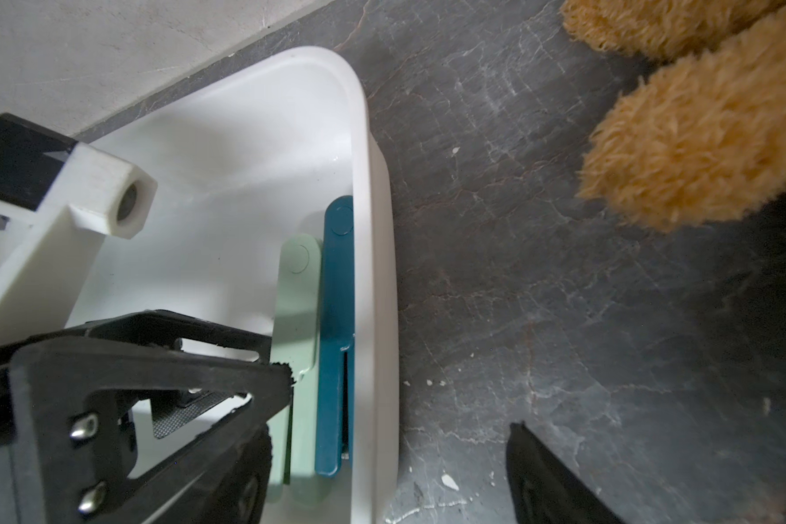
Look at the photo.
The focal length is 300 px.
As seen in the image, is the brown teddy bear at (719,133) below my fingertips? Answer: no
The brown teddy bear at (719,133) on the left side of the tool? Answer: no
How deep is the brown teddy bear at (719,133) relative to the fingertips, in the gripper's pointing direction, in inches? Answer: around 1.0 in
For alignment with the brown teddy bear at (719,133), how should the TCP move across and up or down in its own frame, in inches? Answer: 3.5 in right, then 3.2 in up
